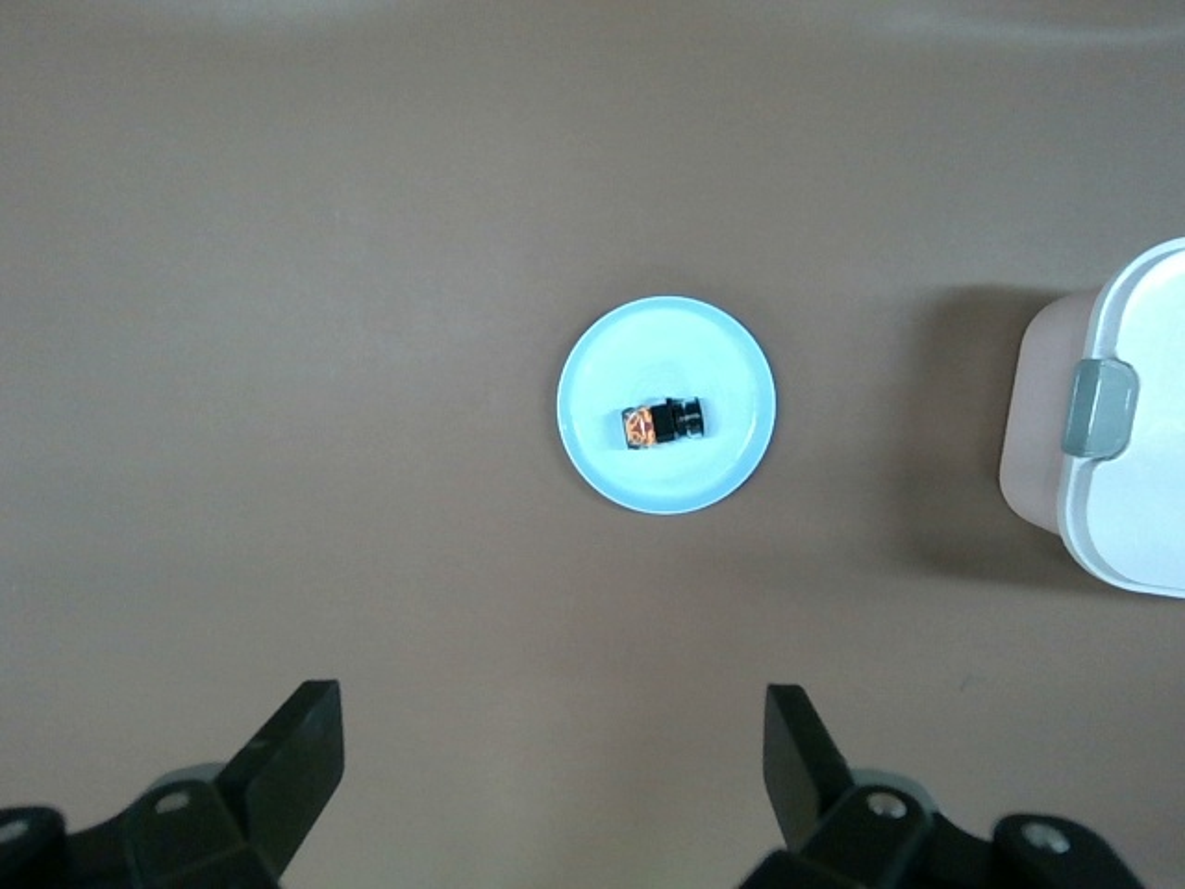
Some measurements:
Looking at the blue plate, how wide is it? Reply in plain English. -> Around 0.185 meters, I'd say.
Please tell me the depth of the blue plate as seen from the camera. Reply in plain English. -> 0.619 meters or so.
